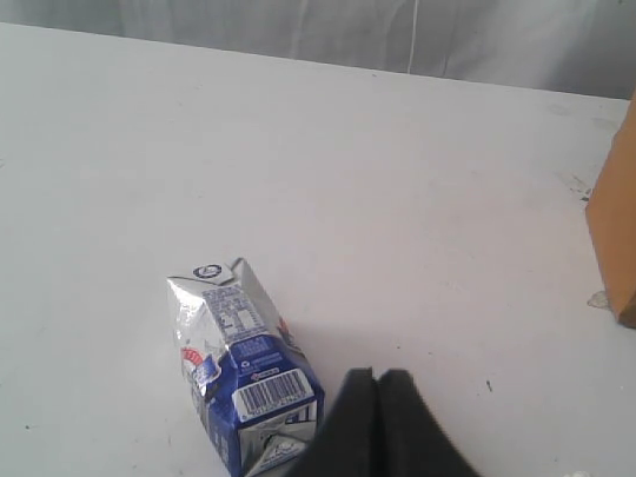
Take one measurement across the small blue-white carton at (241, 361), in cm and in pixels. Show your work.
Physical size ≈ 5.1 cm
Edge pixels: (189, 388), (291, 337)
Size in the image = √((291 − 189)² + (388 − 337)²) = 114 px
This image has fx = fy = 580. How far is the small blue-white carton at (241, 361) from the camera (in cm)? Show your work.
Distance = focal length × physical size / size in the image = 580 × 5.1 / 114 = 25.9 cm
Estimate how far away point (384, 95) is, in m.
0.657
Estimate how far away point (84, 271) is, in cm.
35.8
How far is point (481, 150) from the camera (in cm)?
57.3
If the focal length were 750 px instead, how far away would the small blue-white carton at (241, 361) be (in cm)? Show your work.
Distance = focal length × physical size / size in the image = 750 × 5.1 / 114 = 33.6 cm
